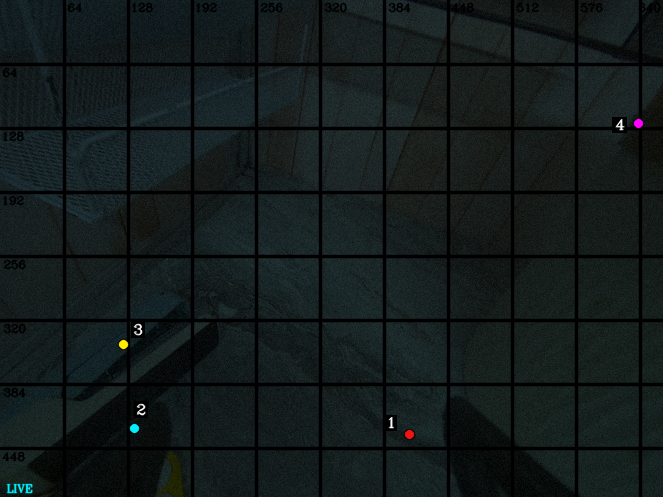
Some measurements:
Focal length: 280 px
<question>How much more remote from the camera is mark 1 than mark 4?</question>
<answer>Mark 1 is farther by 1.9 inches.</answer>
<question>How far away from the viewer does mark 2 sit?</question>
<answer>Roughly 2.9 inches.</answer>
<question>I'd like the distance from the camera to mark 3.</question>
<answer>I'd estimate 8.1 inches.</answer>
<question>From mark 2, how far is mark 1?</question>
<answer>That's roughly 9.3 inches.</answer>
